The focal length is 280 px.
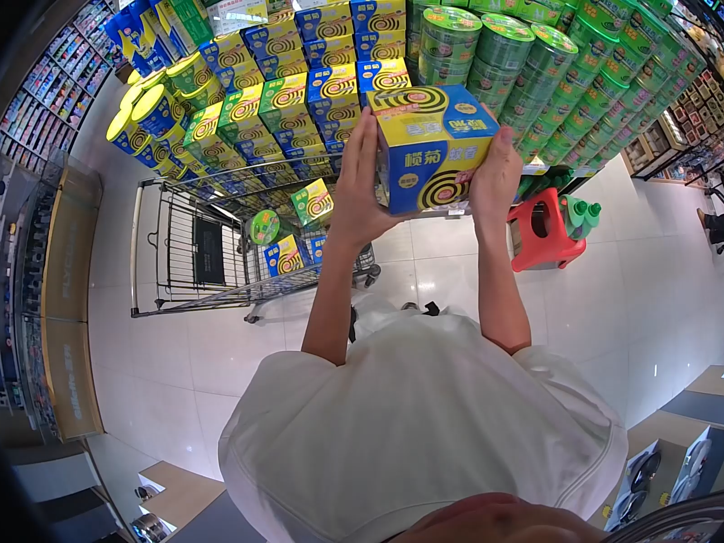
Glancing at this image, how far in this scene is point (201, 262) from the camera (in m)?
0.921

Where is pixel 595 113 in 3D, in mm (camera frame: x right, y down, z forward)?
(746, -513, 549)

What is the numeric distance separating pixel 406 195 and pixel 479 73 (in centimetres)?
52.3

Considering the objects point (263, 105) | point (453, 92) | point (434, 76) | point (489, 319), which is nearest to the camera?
point (453, 92)

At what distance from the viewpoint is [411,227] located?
1.580 meters

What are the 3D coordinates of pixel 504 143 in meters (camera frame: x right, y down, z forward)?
(0.144, -0.131, 0.238)

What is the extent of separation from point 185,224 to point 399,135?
95.3 centimetres

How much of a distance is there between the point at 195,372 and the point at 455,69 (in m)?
2.051

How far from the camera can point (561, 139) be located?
2.518 ft

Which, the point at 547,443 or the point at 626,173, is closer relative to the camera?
the point at 547,443

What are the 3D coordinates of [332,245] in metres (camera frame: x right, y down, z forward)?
(-0.039, -0.034, 0.369)

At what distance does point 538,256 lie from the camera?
1.230 meters

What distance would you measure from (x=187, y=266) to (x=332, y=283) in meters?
0.769

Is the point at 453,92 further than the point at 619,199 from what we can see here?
No

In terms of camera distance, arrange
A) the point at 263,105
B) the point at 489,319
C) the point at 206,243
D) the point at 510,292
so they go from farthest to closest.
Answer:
the point at 206,243, the point at 263,105, the point at 489,319, the point at 510,292

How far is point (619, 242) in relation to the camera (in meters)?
1.345

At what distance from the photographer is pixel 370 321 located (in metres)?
0.654

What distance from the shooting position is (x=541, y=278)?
1438 millimetres

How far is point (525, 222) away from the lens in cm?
122.2

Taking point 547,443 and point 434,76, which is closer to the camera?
point 547,443

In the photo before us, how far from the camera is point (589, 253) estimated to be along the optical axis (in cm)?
138.4

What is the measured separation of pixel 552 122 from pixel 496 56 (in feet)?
1.347

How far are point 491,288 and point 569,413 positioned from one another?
19.7 cm
